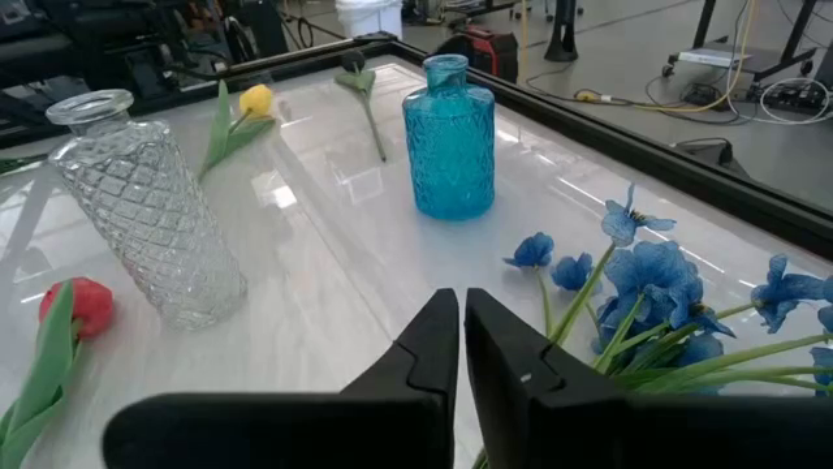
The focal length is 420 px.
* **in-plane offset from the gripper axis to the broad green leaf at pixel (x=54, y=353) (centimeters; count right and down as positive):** (-20.6, 8.0)
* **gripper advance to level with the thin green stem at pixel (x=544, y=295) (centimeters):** 12.7
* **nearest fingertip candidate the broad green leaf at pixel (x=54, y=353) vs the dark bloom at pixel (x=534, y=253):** dark bloom
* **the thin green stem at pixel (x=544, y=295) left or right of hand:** right
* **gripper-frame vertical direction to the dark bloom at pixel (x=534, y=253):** down
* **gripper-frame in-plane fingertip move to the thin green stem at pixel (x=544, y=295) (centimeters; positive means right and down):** (6.3, 6.6)
